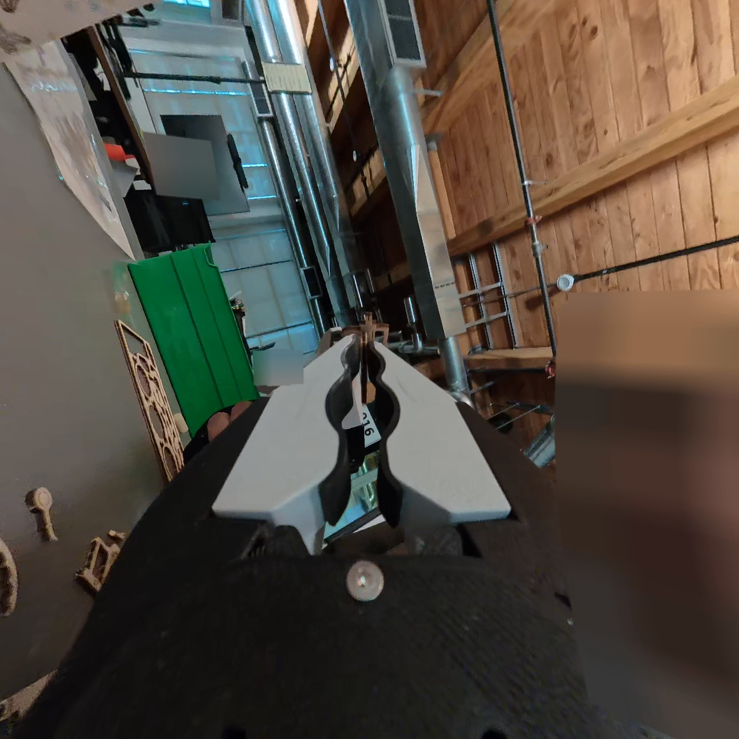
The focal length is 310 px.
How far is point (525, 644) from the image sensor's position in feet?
0.143

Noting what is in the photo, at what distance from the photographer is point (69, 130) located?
33.3 centimetres

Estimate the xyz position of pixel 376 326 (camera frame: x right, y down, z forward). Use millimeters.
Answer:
(4, -22, 162)

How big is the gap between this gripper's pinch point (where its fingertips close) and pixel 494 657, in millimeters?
124

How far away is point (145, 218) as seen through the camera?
2.660 meters

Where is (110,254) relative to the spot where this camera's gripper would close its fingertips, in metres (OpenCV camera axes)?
(-0.278, -0.109, 0.180)

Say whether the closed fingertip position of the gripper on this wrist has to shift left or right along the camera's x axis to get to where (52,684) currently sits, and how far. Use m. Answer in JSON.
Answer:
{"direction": "left", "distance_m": 0.044}

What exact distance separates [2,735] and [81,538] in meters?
0.069

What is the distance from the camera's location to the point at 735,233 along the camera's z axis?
1.712 meters

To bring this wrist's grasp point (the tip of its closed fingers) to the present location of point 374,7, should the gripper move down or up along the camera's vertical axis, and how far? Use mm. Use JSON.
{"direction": "up", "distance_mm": 2818}

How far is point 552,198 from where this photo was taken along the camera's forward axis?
2.148 metres

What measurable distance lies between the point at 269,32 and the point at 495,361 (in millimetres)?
5523

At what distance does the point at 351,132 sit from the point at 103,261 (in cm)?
514.5

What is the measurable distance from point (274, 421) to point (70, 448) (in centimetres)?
14.2

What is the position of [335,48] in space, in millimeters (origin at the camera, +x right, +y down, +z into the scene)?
(-453, -4218, 4076)

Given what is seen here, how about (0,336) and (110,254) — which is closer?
(0,336)

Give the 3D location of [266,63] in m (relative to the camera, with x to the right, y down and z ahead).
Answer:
(-0.731, -2.175, 2.202)

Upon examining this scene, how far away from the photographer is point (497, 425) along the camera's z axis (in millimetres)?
3276

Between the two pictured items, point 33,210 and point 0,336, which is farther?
point 33,210

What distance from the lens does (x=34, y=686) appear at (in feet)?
0.305

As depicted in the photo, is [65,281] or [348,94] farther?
[348,94]

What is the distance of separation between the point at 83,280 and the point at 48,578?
0.218 metres

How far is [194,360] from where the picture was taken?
1.388 ft

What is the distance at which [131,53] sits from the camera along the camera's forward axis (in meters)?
4.738

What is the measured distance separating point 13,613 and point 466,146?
393.2cm

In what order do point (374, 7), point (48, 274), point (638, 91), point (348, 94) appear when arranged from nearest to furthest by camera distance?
1. point (48, 274)
2. point (638, 91)
3. point (374, 7)
4. point (348, 94)

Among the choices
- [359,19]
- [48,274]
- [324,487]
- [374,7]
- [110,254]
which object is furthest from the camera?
[359,19]
